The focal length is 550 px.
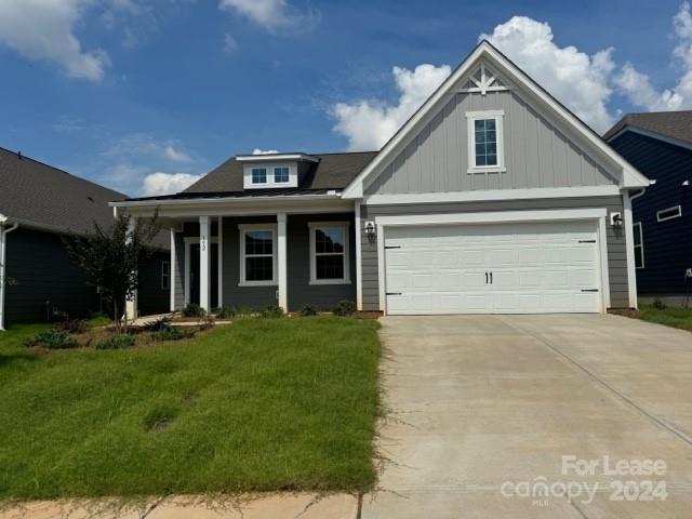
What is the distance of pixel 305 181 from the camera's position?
17.8 metres

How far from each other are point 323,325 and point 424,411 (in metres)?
4.42

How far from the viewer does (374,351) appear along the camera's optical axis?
26.5 ft

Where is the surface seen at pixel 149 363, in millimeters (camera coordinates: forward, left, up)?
(7199, 2556, -1359)

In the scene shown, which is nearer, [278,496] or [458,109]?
[278,496]

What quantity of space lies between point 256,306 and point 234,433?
1069cm

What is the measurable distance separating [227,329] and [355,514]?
6.40 meters

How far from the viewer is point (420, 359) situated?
799cm

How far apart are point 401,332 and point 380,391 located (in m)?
3.98

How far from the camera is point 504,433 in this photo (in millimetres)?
5059

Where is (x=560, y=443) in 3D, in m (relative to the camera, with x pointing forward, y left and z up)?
(4.77, -1.85, -1.59)

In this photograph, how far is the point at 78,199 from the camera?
1858cm

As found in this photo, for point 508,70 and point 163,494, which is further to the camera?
point 508,70

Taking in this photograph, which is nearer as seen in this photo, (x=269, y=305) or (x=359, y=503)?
(x=359, y=503)

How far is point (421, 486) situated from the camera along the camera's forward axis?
4.05 meters

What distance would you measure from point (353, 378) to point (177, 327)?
5841mm

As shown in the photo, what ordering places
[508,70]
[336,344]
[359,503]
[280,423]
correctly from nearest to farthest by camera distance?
[359,503] → [280,423] → [336,344] → [508,70]

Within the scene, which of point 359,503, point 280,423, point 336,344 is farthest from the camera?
point 336,344

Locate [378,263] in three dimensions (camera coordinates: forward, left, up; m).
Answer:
(13.15, -0.78, -0.09)

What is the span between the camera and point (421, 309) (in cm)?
1309

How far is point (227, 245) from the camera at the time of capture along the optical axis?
51.5ft

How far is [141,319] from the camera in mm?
14172

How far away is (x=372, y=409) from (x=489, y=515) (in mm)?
2167
